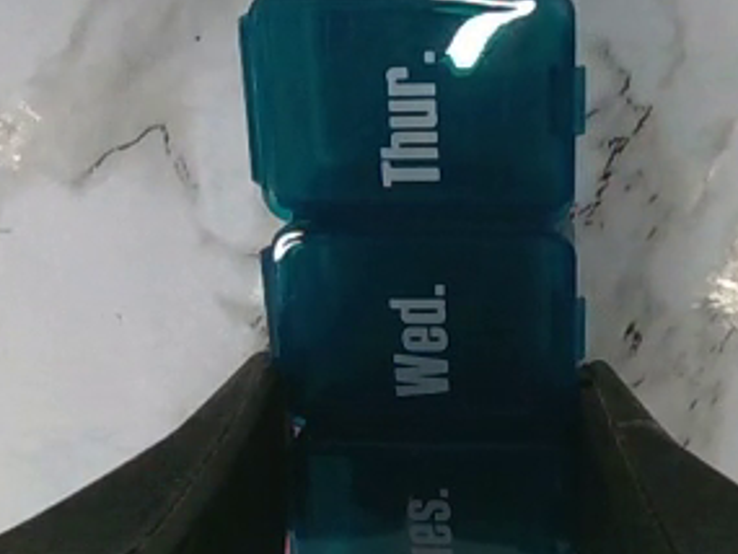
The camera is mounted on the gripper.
- depth of the surface at [511, 412]: 12.8 centimetres.
- depth of the surface at [516, 534]: 13.4 centimetres.
- depth of the surface at [252, 524]: 11.7 centimetres.
- depth of the surface at [418, 73]: 11.7 centimetres.
- depth of the surface at [239, 244]: 15.5 centimetres.
- depth of the surface at [22, 138]: 15.6 centimetres.
- estimated depth of the surface at [617, 296]: 14.6 centimetres.
- range the surface at [22, 138] to the surface at [511, 412]: 8.3 centimetres.
